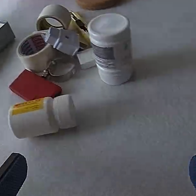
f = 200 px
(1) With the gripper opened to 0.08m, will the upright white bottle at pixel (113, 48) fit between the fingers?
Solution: Yes
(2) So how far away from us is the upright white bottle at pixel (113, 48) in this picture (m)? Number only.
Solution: 0.17
